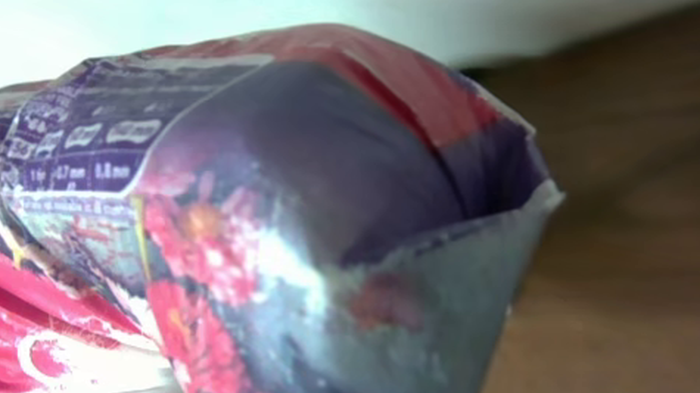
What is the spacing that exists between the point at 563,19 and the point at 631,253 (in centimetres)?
13.3

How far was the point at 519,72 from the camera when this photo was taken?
31.8 centimetres

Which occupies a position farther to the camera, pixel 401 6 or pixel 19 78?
pixel 19 78

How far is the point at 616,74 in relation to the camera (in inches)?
11.10

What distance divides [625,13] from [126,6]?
29.1 centimetres

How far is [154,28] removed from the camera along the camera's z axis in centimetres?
31.2

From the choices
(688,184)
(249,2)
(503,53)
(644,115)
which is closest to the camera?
(688,184)

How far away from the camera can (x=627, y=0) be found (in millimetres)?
269

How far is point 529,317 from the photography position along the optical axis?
0.261 m

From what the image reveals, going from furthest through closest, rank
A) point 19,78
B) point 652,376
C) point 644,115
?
point 19,78
point 644,115
point 652,376

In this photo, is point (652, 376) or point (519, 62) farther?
point (519, 62)

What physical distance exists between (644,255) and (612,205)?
30 mm

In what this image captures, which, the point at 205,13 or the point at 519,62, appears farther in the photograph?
the point at 519,62

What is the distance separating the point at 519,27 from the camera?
0.953 ft

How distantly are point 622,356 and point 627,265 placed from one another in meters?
0.044

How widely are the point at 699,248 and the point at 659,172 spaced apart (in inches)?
1.62

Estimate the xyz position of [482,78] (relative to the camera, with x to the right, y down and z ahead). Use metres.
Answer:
(0.087, -0.078, 0.332)

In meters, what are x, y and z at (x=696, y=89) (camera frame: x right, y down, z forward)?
(0.171, -0.053, 0.257)

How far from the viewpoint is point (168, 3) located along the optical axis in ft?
0.950

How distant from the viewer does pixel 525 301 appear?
26.5 centimetres

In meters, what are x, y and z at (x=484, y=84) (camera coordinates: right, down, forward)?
(0.087, -0.073, 0.330)

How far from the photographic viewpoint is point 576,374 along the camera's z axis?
239 mm

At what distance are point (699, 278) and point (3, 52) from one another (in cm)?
46.2
